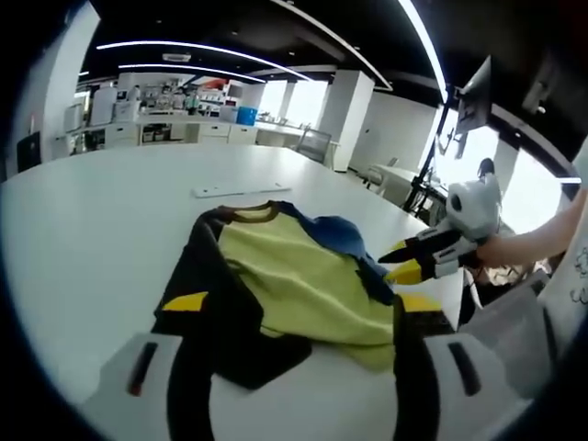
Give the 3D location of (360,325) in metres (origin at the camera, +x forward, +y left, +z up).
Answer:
(0.182, -0.065, -0.123)

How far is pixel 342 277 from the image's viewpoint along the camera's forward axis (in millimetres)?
280

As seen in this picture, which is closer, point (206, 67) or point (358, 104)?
point (358, 104)

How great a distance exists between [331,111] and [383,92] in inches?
74.19

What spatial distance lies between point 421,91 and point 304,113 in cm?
360.4

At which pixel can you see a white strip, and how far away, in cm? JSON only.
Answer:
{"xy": [230, 191], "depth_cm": 47.4}

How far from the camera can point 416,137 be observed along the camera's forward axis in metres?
4.075

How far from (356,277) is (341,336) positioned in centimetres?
11.2

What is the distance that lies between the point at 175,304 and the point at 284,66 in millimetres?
6680

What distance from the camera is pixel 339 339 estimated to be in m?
0.176

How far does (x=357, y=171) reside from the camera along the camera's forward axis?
5.245 m

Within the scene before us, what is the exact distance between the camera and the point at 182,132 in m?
3.756

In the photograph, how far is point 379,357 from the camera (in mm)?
165

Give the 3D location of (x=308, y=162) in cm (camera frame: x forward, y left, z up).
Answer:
(105.4, -3.7, 29.2)

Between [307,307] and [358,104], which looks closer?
[307,307]

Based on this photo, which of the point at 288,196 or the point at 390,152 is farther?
the point at 390,152

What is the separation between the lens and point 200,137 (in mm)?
1935

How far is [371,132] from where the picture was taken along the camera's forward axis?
4.851m
